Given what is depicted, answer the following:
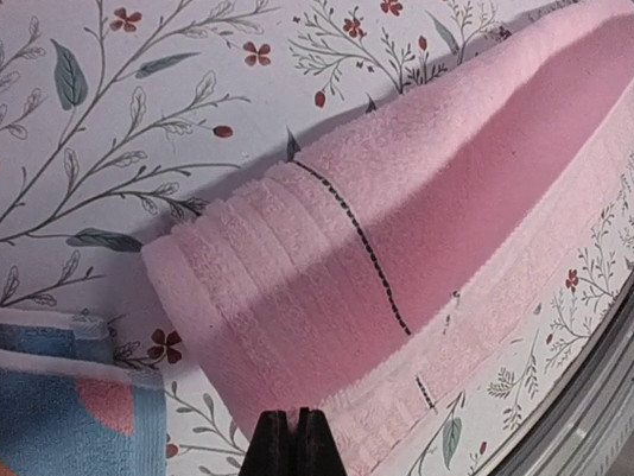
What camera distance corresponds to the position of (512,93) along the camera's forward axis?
210mm

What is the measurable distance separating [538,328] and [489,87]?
0.515 feet

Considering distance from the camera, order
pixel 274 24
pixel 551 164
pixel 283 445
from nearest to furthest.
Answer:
1. pixel 283 445
2. pixel 274 24
3. pixel 551 164

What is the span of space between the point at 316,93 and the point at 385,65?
47mm

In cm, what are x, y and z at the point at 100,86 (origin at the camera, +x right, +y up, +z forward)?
(-8.8, 6.2, 14.1)

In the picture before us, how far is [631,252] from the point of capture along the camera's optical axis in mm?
312

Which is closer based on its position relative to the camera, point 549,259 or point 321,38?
point 321,38

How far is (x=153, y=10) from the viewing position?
151mm

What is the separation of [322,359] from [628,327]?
0.339 metres

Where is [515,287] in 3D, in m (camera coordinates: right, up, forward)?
(0.119, -0.030, 0.222)

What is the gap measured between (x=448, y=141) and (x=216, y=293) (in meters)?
0.127

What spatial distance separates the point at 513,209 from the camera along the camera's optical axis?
0.209 meters

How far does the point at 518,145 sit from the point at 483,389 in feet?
0.470

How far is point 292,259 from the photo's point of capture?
0.483ft

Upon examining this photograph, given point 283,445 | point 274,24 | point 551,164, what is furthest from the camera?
point 551,164

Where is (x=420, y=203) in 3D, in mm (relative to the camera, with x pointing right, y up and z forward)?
(46, 15, 176)

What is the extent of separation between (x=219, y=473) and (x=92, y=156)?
143 mm

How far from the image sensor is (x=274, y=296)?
0.470ft

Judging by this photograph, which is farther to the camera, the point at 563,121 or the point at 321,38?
the point at 563,121

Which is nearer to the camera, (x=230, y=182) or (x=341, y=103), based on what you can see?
(x=230, y=182)

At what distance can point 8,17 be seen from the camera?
123mm

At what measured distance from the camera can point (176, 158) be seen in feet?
0.504

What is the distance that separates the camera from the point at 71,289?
5.28 inches
